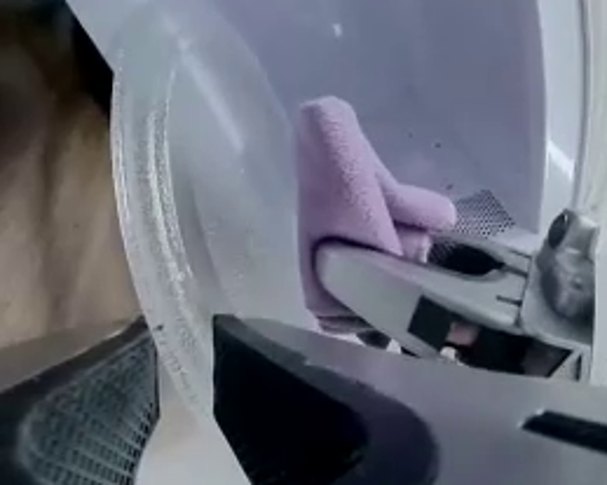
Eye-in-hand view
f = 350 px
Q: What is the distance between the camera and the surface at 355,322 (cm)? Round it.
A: 19
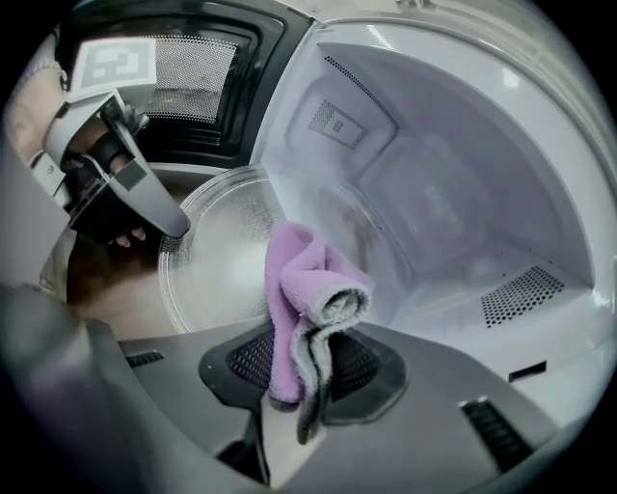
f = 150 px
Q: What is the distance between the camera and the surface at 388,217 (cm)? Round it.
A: 32
